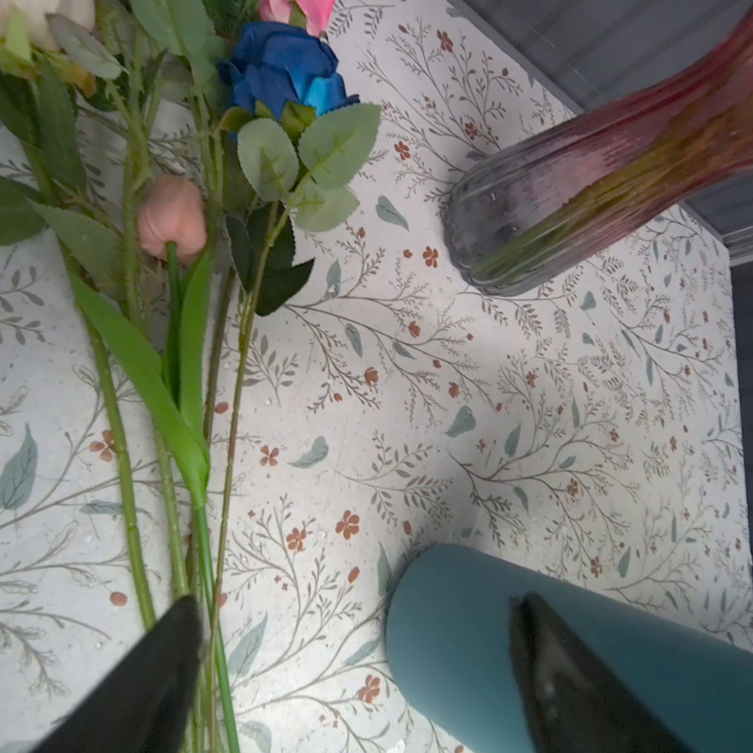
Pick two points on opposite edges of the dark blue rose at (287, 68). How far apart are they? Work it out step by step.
True span ≈ 6.2 cm
Opposite edges: (219, 77), (338, 63)
Span in pixels = √((338 - 219)² + (77 - 63)²) = 120 px
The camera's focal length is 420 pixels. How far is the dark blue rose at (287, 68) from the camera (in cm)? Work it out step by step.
Depth = focal length × true span / span in pixels = 420 × 6.2 / 120 = 21.7 cm
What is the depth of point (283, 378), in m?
0.260
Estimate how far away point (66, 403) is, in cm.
20.2
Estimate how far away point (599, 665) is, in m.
0.072
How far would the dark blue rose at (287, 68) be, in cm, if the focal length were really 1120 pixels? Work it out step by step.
Depth = focal length × true span / span in pixels = 1120 × 6.2 / 120 = 57.9 cm
